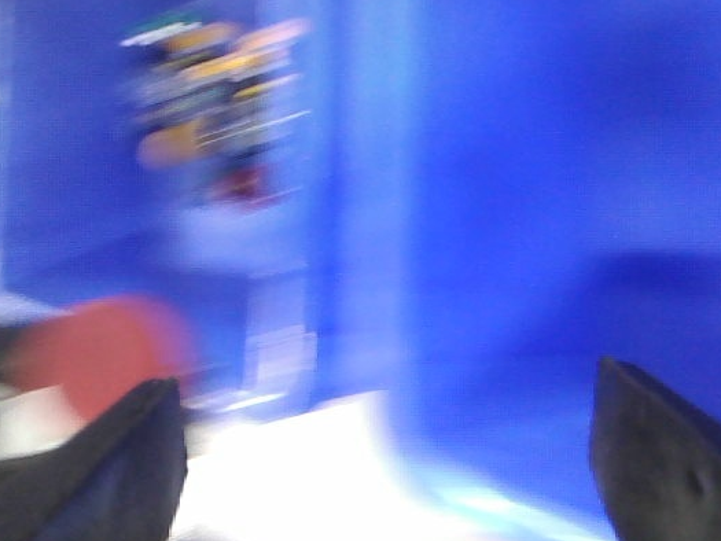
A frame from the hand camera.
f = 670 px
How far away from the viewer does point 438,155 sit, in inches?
9.5 inches
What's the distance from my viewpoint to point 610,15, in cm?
31.1 centimetres
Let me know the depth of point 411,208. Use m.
0.238 metres
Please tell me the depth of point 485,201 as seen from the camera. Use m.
0.255 metres
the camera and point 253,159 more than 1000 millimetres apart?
no
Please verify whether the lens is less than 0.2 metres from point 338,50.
no
